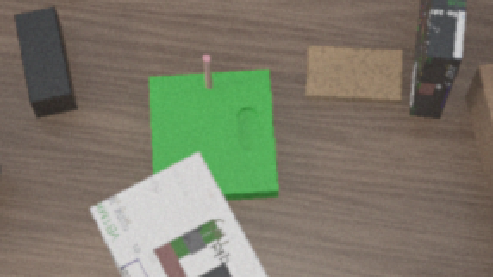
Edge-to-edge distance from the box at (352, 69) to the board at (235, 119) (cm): 2.0 centimeters
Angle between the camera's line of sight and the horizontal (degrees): 73°
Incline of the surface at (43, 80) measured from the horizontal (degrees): 0°
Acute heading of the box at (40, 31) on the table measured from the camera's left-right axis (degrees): 77°
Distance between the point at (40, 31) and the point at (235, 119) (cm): 12.3 centimeters
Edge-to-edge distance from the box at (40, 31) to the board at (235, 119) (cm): 4.3 centimeters
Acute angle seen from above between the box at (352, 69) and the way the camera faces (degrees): 85°
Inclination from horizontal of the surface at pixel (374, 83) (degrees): 0°
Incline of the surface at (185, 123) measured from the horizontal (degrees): 0°
